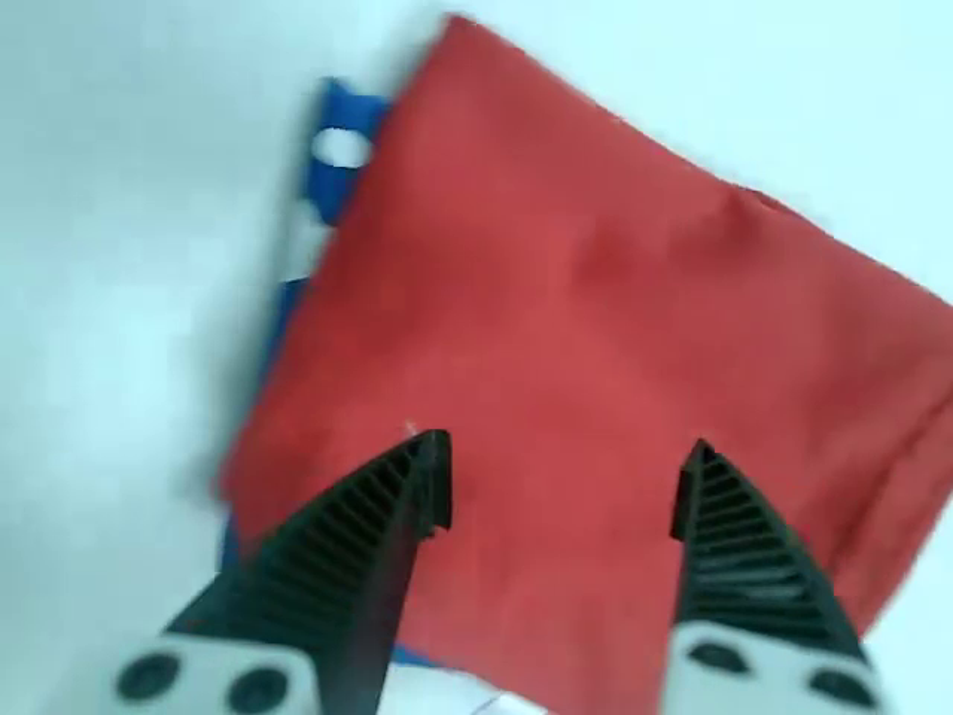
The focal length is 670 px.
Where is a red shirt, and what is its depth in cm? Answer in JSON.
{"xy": [596, 313], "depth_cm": 19.3}
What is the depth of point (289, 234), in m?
0.188
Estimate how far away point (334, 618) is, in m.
0.086
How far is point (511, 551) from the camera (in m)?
0.200
